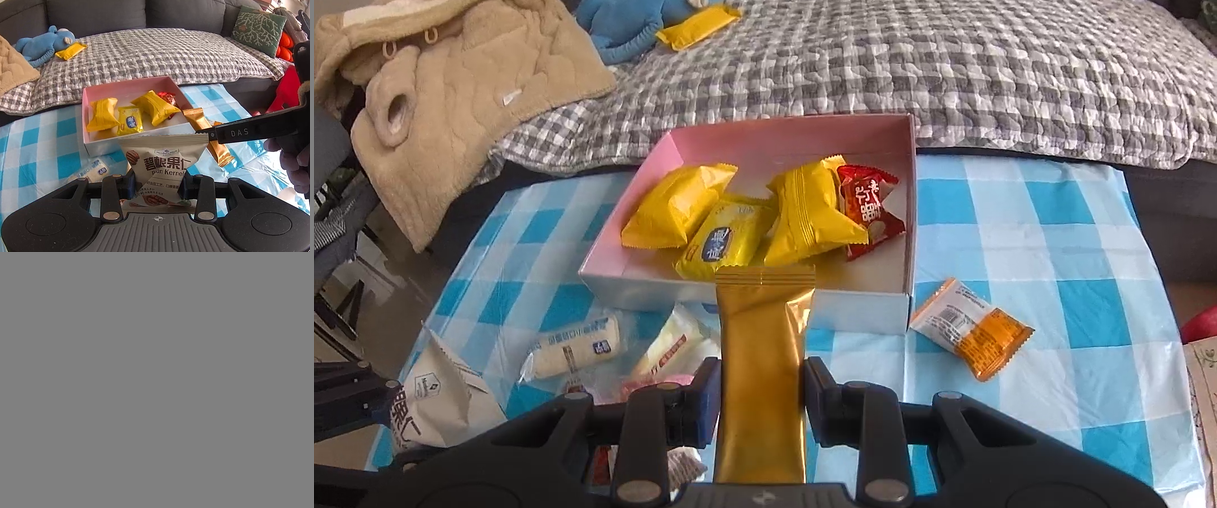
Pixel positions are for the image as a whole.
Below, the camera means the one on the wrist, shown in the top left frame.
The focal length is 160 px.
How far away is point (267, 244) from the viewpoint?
3.5 cm

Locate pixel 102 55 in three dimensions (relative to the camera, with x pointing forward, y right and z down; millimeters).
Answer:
(522, -192, -257)

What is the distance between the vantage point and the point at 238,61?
0.613m

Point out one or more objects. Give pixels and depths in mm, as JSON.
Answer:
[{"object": "white pecan-kernel packet", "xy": [162, 161], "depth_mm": 114}, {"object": "blue-and-white checked tablecloth", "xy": [33, 153], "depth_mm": 302}]

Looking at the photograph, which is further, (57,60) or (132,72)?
(57,60)

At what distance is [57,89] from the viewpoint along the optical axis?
406 millimetres

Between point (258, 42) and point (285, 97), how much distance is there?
54.8 cm

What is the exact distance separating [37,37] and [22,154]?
0.540m

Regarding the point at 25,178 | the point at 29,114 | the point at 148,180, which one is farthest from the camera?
the point at 29,114

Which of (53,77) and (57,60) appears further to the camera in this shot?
(57,60)

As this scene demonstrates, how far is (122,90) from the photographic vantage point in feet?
1.475

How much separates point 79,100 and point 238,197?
1.486 feet

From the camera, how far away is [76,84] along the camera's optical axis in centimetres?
42.5

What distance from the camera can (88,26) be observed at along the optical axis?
27.13 inches

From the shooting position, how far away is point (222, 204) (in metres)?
0.250

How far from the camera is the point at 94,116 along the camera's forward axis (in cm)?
33.0

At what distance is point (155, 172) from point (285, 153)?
136mm

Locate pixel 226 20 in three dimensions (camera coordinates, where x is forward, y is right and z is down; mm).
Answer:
(931, 532, -800)
